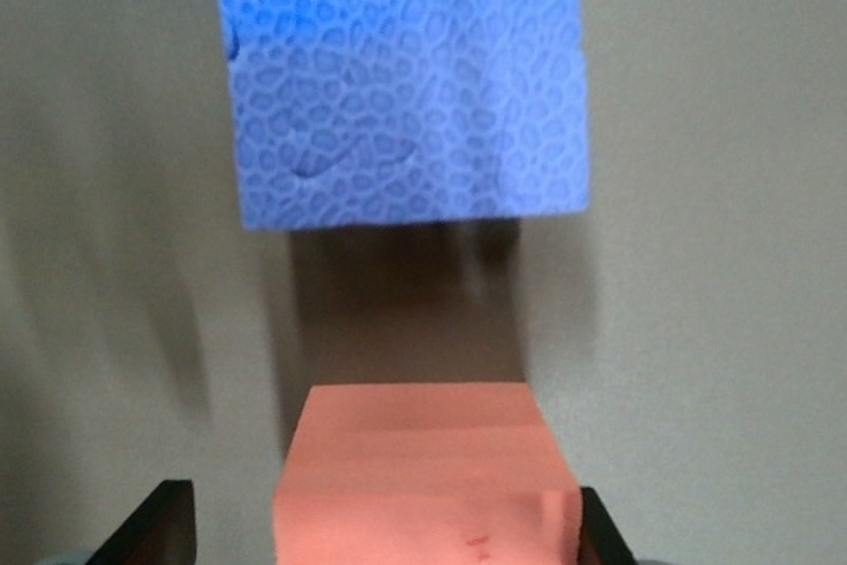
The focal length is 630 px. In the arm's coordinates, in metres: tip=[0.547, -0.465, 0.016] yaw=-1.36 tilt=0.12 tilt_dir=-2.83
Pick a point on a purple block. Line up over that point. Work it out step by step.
Purple block: pixel (406, 50)
Where the gripper would land: (379, 518)
Gap right in the image ≈ 0.009 m
Gap up in the image ≈ 0.110 m
Image right, in the arm's axes = (cos(yaw), sin(yaw)) = (cos(-1.36), sin(-1.36)) = (0.209, -0.978)
Image up, in the arm's axes = (-sin(yaw), cos(yaw)) = (0.978, 0.209)
Move = gap right × image right + gap up × image up = 0.009 × (0.209, -0.978) + 0.110 × (0.978, 0.209) = (0.109, 0.014) m
Target = tip + move = (0.547, -0.465) + (0.109, 0.014) = (0.656, -0.451) m
Distance to move = √(0.109² + 0.014²) = 0.110 m
Lined up before moving (within 0.02 m)? 0.110 ≥ 0.02, so no
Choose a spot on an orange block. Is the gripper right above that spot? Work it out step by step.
Orange block: pixel (422, 535)
Where the gripper would land: (379, 518)
Gap right in the image ≈ 0.011 m
Gap up in the image ≈ 0.019 m, ignoring height (the point only appears below the landing spot because of the viewpoint)
Image right, in the arm's axes = (cos(yaw), sin(yaw)) = (cos(-1.36), sin(-1.36)) = (0.209, -0.978)
Image up, in the arm's axes = (-sin(yaw), cos(yaw)) = (0.978, 0.209)
Move = gap right × image right + gap up × image up = 0.011 × (0.209, -0.978) + 0.019 × (0.978, 0.209) = (0.021, -0.007) m
Target = tip + move = (0.547, -0.465) + (0.021, -0.007) = (0.568, -0.472) m
Distance to move = √(0.021² + (-0.007)²) = 0.022 m
Lined up (within 0.02 m)? 0.022 ≥ 0.02, so no
